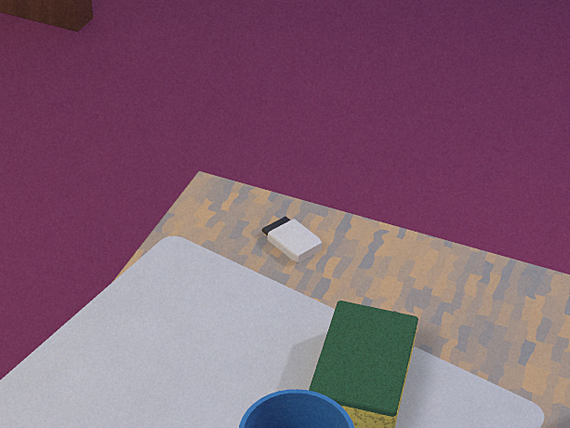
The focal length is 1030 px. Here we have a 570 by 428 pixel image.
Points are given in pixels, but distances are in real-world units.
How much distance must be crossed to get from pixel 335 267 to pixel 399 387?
170mm

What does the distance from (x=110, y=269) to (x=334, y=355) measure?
1342mm

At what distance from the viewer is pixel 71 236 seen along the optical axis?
2.129 meters

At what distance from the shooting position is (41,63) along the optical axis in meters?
2.627

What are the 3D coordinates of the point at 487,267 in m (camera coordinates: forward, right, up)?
(0.903, 0.178, -0.047)

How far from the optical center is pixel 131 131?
7.933ft

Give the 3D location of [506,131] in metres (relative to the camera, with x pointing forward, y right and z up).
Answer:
(2.476, 0.534, 0.199)

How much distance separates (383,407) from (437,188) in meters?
1.595

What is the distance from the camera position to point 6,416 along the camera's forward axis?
0.761 meters

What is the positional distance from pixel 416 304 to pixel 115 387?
0.257 m

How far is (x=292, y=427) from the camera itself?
0.661 meters

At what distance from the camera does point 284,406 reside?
64.6 cm

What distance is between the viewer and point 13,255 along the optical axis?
6.825 ft

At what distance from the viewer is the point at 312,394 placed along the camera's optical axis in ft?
2.096

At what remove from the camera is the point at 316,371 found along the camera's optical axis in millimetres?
760

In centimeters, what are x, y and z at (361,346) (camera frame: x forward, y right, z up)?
(78.1, 5.8, -10.0)
